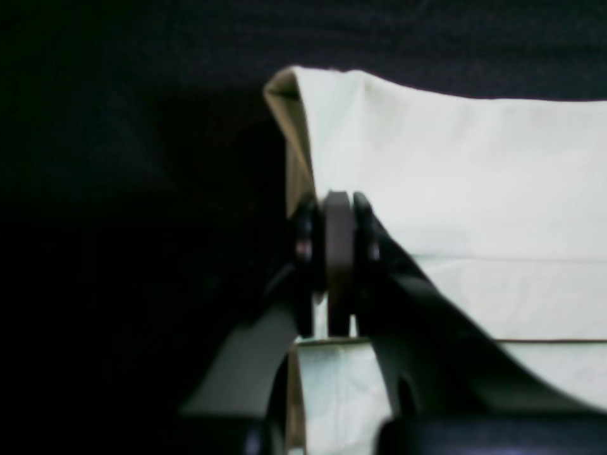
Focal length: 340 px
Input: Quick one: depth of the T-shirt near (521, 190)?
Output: The T-shirt near (521, 190) sits 14.4 cm from the camera.
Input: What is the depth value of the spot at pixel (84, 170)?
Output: The z-distance from the camera to the spot at pixel (84, 170) is 15.2 cm.
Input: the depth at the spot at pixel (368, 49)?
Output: Seen from the camera, the spot at pixel (368, 49) lies at a depth of 13.6 cm.
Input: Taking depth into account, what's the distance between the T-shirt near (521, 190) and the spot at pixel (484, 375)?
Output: From the T-shirt near (521, 190) to the spot at pixel (484, 375) it is 12.3 cm.
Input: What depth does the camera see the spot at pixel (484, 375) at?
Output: The image puts the spot at pixel (484, 375) at a depth of 5.0 cm.
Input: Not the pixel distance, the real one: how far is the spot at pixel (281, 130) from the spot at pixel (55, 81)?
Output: Measured point to point, the spot at pixel (281, 130) and the spot at pixel (55, 81) are 9.2 cm apart.
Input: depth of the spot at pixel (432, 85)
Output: Along the camera's viewing axis, the spot at pixel (432, 85) is 13.8 cm out.
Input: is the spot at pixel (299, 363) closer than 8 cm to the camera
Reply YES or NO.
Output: NO.
